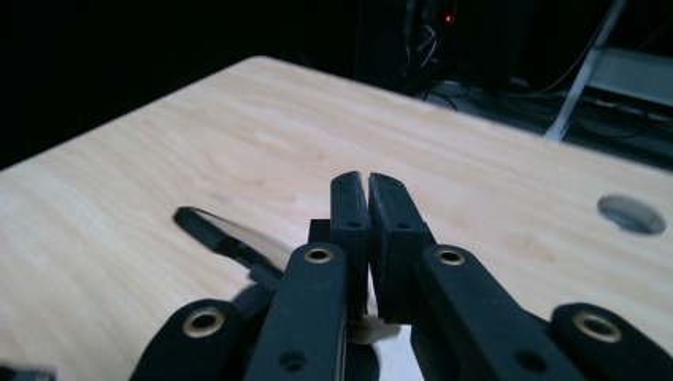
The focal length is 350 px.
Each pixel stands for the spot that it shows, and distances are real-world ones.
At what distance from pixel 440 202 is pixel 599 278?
130 mm

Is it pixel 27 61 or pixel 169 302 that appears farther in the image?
pixel 27 61

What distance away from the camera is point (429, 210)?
31.0 cm

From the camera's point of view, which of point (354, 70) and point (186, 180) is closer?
point (186, 180)

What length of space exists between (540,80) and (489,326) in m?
2.005

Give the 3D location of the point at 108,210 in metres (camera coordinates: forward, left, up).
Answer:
(0.322, 0.213, -0.019)

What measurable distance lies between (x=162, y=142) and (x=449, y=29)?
5.724 ft

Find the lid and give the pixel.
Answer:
(229, 234)

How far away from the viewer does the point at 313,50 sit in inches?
61.81

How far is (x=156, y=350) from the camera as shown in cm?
5.2

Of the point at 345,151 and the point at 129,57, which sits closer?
the point at 345,151

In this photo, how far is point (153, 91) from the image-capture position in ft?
2.910

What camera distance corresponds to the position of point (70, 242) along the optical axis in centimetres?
29.4

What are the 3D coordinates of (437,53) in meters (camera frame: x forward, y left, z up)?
(1.835, -0.541, 0.731)

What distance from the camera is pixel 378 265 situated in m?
0.083

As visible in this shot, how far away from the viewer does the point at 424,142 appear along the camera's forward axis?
1.271 ft

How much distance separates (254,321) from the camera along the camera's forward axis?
0.064 m

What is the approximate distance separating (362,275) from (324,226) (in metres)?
0.018
